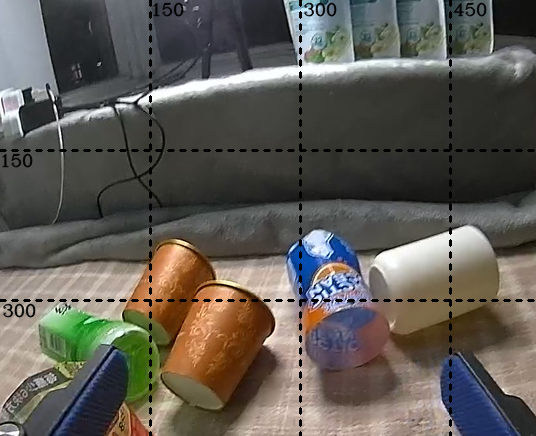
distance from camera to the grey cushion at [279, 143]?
45.2 cm

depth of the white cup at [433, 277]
28.4 cm

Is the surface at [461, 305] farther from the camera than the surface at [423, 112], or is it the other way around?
the surface at [423, 112]

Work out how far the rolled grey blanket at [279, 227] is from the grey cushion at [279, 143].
9.6 cm

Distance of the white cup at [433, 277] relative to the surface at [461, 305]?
3.9 cm

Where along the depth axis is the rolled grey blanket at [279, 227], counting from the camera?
45.3 cm

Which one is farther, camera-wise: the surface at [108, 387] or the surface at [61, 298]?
the surface at [61, 298]

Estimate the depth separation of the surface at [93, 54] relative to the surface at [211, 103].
61.5 cm

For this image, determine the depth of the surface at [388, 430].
23.0 cm

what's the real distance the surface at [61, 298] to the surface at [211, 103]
30.6 cm

